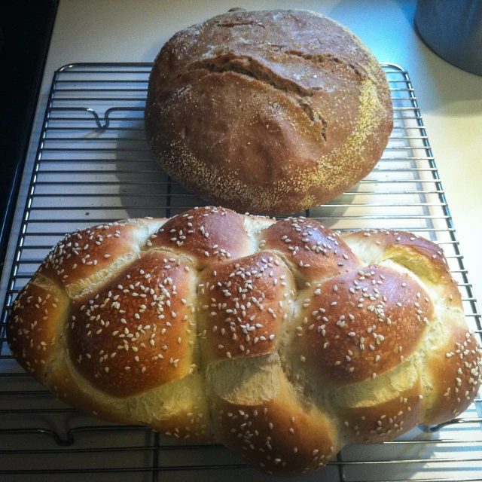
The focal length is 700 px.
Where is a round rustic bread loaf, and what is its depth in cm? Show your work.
Location: (267, 109)
Opposite edges: (147, 107), (392, 114)
Span in the image = sqrt((392 - 147)^2 + (114 - 107)^2) = 245 px
Actual span: about 19.5 cm
Depth = focal length * actual span / span in the image = 700 * 19.5 / 245 = 55.7 cm
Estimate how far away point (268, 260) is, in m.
0.457
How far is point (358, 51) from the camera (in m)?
0.586
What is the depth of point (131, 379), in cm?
43.8
